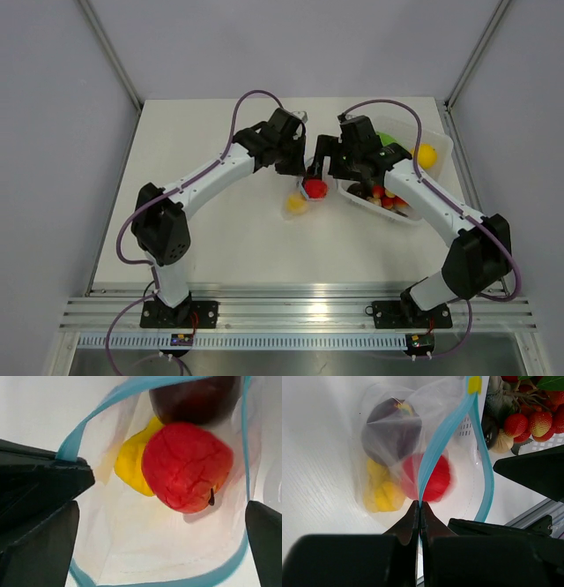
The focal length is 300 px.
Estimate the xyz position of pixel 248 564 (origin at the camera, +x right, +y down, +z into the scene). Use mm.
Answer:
(112, 87, 310)

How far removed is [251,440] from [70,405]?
0.706 ft

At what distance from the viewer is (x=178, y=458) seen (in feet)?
0.649

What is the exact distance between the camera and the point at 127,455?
0.280 m

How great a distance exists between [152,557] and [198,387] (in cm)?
22.3

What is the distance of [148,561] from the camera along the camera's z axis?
36.8 cm

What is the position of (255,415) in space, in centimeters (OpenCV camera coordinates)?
(10.7, -6.2, 27.2)

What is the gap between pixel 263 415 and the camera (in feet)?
0.883

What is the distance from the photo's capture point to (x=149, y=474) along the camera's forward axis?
0.696ft

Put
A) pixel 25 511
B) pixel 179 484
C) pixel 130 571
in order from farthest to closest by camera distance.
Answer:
pixel 130 571, pixel 179 484, pixel 25 511

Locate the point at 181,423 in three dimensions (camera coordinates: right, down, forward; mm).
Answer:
(29, -42, 215)

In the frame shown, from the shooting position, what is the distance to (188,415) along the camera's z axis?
221 mm

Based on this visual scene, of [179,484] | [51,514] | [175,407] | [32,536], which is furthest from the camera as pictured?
[175,407]

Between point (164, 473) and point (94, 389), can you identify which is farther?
point (94, 389)

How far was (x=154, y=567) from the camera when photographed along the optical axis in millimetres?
366

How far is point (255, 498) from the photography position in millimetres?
292

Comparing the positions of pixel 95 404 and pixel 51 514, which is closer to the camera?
pixel 51 514

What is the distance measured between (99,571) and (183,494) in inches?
9.47

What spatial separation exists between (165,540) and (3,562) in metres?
0.277

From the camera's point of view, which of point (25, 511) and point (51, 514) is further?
point (25, 511)

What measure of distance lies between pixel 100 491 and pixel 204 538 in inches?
5.25

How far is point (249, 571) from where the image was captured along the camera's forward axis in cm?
31.2

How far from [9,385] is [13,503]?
0.312m
